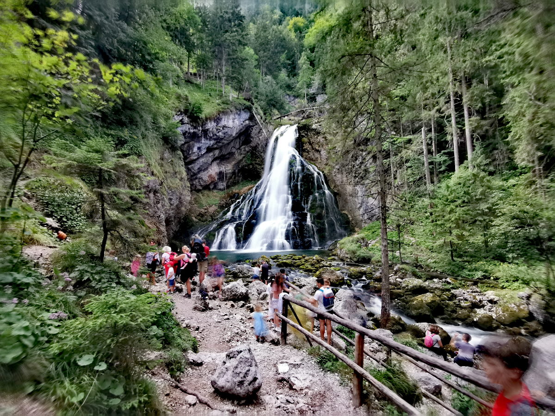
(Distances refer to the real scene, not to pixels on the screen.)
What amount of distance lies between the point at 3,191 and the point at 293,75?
5750cm

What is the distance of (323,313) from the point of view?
425 centimetres

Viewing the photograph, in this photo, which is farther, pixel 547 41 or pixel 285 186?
pixel 285 186

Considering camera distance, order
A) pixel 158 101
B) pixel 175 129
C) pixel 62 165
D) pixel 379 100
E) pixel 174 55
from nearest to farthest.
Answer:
pixel 62 165 < pixel 379 100 < pixel 158 101 < pixel 174 55 < pixel 175 129

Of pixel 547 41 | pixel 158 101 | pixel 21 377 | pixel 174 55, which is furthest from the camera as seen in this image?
pixel 174 55

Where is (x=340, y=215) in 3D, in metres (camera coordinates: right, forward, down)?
(6.70, 25.20, 0.77)

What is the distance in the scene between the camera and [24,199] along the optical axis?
261 inches

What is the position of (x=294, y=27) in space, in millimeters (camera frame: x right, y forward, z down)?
(4353, 60750, -46453)

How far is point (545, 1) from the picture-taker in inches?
114

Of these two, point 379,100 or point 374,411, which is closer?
point 374,411

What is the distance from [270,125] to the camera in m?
35.1

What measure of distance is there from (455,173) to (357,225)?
1176 cm

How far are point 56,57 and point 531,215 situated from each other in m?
14.1

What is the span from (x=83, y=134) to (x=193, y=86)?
3176cm

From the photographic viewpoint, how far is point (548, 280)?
8352 mm

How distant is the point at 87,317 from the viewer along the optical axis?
3096 millimetres

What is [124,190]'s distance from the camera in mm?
4777

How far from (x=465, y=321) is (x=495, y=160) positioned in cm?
1324

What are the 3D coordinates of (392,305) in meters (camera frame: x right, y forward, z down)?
(4.86, 9.91, 4.12)

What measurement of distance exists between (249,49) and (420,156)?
113 feet

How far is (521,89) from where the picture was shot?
7.72 meters

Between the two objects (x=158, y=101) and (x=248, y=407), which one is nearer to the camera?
(x=248, y=407)

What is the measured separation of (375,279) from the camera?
41.6 ft
